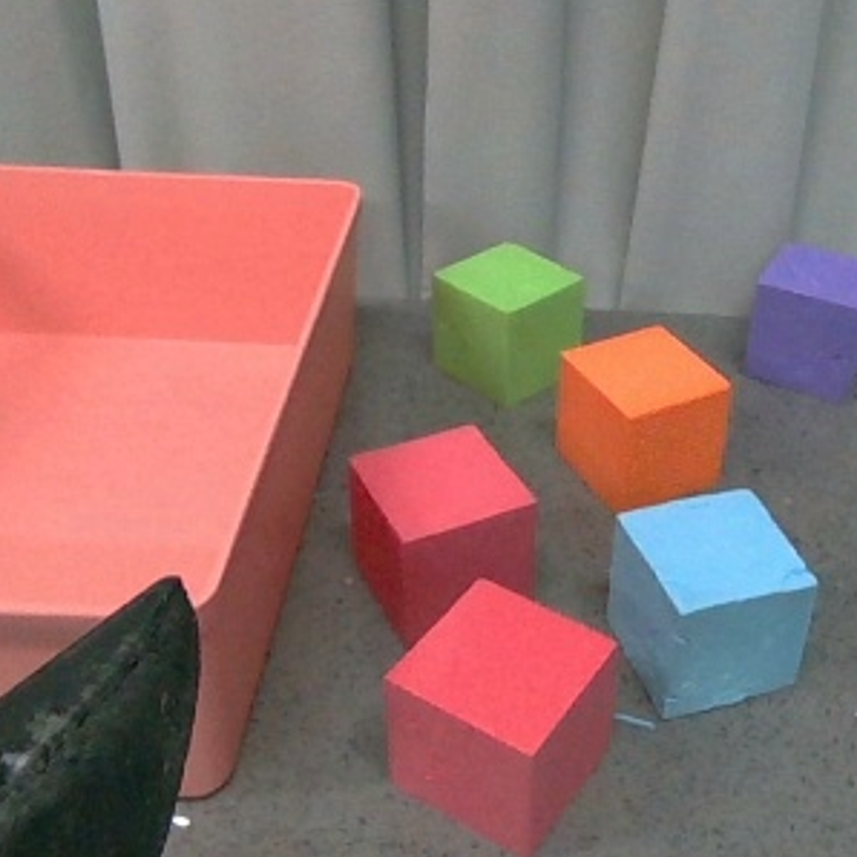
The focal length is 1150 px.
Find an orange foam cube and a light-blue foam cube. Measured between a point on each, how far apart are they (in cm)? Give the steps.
Orange foam cube: pixel (642, 409), depth ≈ 53.0 cm
Light-blue foam cube: pixel (714, 590), depth ≈ 42.9 cm
Difference in the image plane ≈ 7.1 cm
Depth difference = 53.0 - 42.9 = 10.1 cm
Distance = sqrt(difference in the image plane^2 + depth difference^2) = sqrt(7.1^2 + 10.1^2) = 12.3 cm
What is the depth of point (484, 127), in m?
0.658
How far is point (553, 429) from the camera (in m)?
0.615
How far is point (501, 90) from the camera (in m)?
0.646
